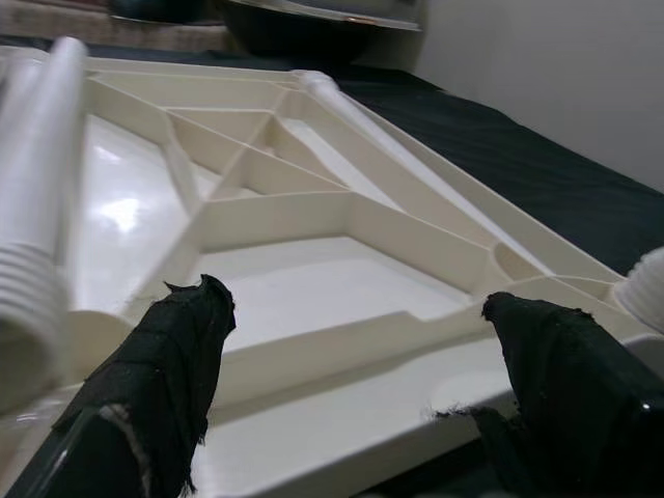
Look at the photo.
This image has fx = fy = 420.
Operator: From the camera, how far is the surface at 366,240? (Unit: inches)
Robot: 11.3
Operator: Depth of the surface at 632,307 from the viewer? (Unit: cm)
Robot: 21.8
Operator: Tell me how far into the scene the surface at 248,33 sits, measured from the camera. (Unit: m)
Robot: 0.832
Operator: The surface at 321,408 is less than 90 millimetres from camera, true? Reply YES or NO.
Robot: NO
